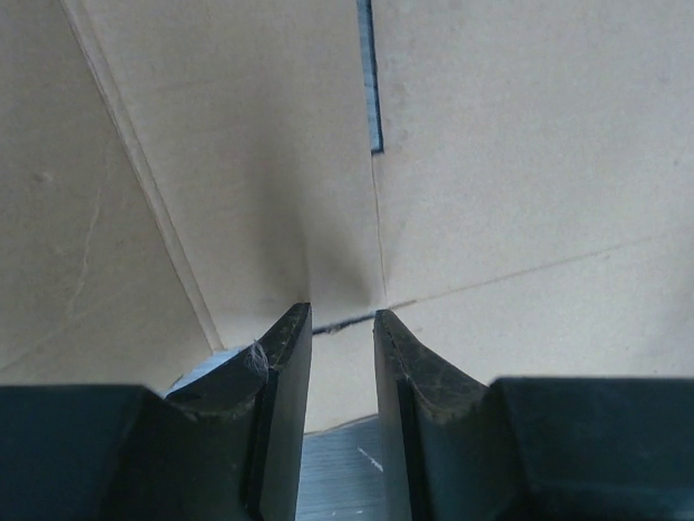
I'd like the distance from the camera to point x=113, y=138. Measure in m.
0.110 meters
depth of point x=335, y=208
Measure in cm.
13.5 centimeters
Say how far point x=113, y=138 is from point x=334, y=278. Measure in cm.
7.8 centimeters
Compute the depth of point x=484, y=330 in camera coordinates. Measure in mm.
181 millimeters
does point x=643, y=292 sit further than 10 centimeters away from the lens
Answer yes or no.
yes
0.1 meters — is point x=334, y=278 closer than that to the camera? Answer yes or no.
no
